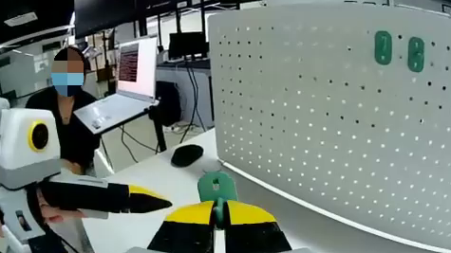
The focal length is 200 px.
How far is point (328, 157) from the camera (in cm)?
29.3
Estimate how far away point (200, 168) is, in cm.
51.3
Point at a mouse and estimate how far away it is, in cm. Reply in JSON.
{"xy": [184, 154], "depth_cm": 55.3}
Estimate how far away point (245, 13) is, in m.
0.34
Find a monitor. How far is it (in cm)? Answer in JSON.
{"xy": [136, 54], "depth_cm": 74.2}
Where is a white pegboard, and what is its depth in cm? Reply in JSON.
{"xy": [334, 130], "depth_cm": 27.4}
